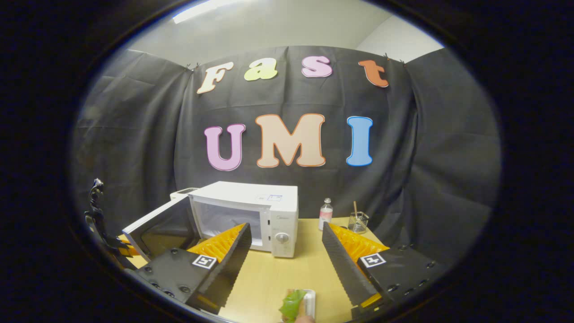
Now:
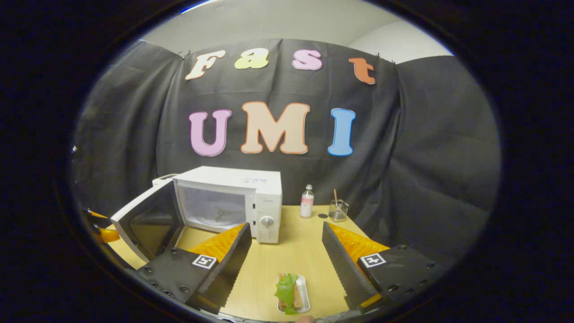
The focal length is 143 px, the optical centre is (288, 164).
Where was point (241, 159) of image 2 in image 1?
[257, 174]
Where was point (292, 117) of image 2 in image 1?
[307, 128]
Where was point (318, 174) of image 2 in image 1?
[337, 186]
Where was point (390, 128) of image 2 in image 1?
[408, 133]
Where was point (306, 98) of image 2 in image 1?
[320, 107]
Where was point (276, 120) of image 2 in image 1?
[291, 132]
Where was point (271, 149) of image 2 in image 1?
[287, 162]
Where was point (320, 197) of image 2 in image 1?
[339, 210]
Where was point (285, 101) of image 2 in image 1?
[298, 112]
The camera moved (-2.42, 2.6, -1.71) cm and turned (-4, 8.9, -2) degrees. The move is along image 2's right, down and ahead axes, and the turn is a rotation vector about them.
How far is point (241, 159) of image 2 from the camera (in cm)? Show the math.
Match in image 1: (257, 174)
Lens distortion: small
Corrected for the turn = (257, 174) rotated by (4, -8.9, 2) degrees = (233, 163)
Shift in x = 233 - 241 = -8 px, too small to triangulate
Estimated depth ≈ 77.5 cm
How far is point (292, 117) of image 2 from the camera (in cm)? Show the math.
Match in image 1: (307, 128)
Lens distortion: too large to triangulate
Estimated depth ≈ 74.9 cm
